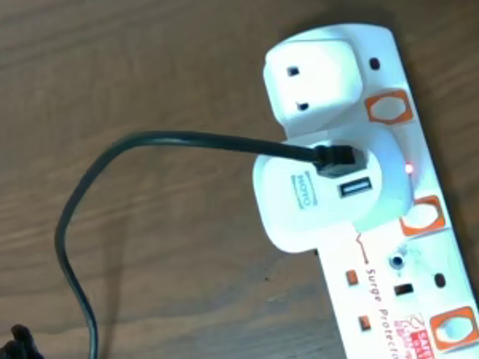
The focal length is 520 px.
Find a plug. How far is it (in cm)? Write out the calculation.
Position in the image: (313, 203)
Edges: (260, 208), (405, 159)
Size in pixels = sqrt((405 - 260)^2 + (208 - 159)^2) = 153 px
Physical size ≈ 6.8 cm
Distance = focal length * physical size / size in pixels = 520 * 6.8 / 153 = 23.1 cm
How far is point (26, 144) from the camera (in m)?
0.34
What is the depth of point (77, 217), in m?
0.33
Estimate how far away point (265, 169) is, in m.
0.24
